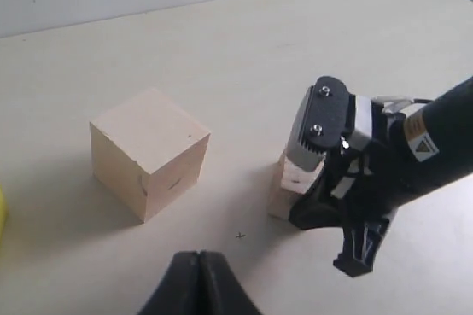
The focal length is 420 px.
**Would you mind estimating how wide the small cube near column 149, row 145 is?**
11.4 cm

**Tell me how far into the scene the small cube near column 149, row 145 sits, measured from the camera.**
37.0 cm

